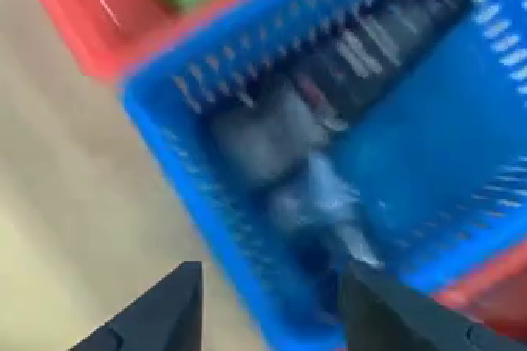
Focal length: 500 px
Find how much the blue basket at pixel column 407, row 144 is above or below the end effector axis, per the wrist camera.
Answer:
Up 0.4 cm.
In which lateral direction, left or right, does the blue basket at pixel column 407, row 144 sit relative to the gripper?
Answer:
Right.
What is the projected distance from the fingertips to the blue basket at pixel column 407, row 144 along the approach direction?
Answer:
11.7 cm.
